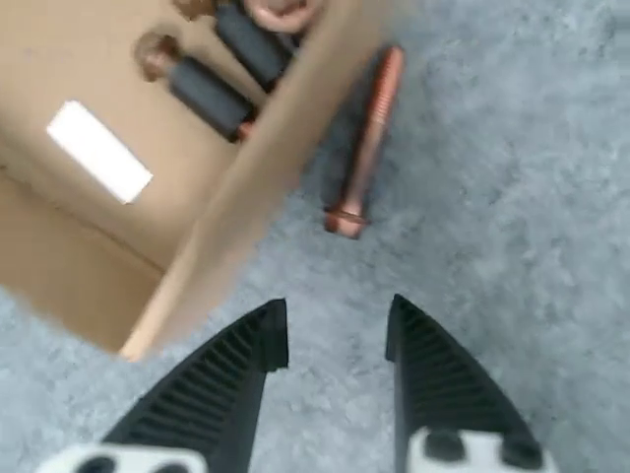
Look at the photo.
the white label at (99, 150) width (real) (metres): 0.021
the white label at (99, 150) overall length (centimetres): 5.1
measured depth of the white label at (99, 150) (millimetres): 196
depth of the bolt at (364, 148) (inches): 6.7
